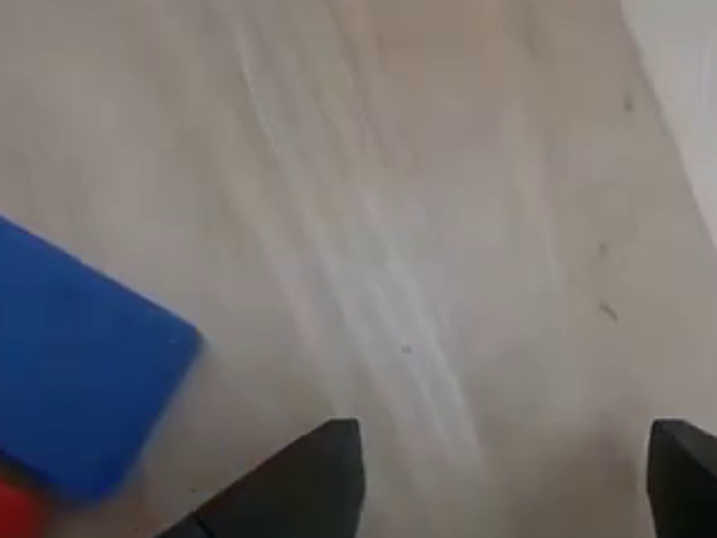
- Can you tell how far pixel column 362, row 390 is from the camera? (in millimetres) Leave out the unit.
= 114
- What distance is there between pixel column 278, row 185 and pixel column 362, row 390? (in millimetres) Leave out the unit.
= 33
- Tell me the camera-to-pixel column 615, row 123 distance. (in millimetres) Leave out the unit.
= 127
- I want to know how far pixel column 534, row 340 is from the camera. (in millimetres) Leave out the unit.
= 118
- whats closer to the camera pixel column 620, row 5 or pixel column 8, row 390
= pixel column 8, row 390
